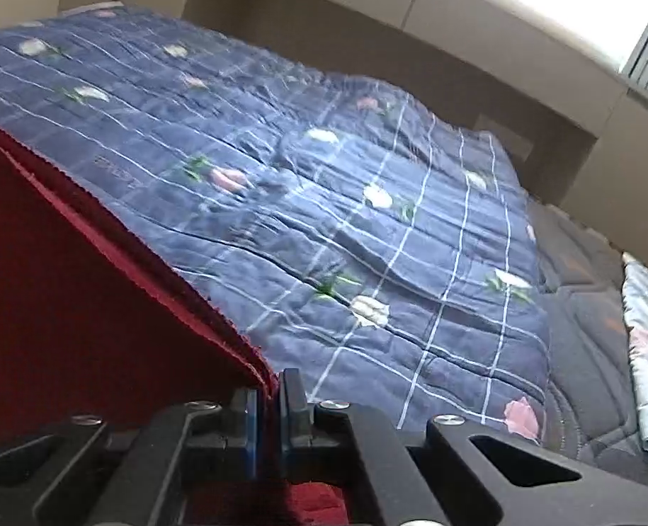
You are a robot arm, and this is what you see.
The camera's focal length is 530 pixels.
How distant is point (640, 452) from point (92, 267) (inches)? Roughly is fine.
25 in.
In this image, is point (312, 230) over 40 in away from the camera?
No.
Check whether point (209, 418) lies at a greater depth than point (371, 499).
Yes.
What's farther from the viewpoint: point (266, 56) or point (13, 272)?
Point (266, 56).
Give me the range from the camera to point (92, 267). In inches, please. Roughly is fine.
6 in.
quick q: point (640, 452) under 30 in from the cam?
Yes.
